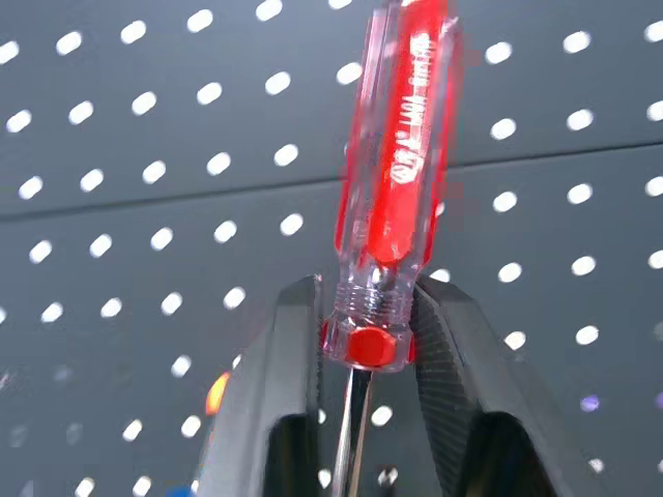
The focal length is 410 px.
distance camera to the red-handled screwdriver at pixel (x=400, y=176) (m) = 0.089
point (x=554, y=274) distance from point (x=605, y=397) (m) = 0.046
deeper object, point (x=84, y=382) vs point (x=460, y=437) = point (x=84, y=382)
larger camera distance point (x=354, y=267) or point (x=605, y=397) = point (x=605, y=397)
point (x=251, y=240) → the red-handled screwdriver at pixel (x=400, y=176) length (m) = 0.078
